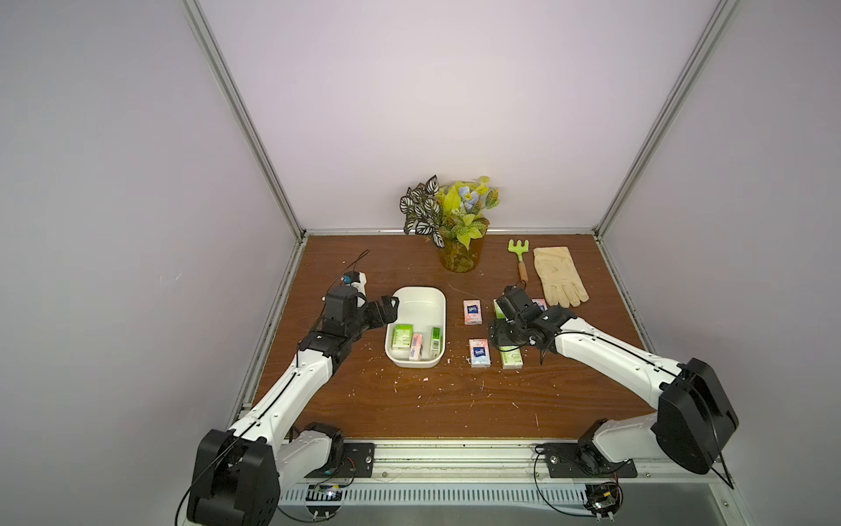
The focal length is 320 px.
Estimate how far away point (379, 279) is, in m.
1.10
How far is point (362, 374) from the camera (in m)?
0.89
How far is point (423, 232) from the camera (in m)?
0.95
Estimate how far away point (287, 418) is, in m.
0.47
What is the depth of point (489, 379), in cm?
87.5
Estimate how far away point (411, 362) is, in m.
0.85
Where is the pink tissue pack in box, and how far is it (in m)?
(480, 355), 0.891 m
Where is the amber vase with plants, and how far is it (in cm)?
(454, 213), 98.2 cm
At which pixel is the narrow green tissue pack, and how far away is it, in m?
(436, 349), 0.870 m
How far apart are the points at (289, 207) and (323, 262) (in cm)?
24.2
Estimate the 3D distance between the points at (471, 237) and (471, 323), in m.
0.26
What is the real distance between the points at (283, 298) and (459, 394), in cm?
66.5
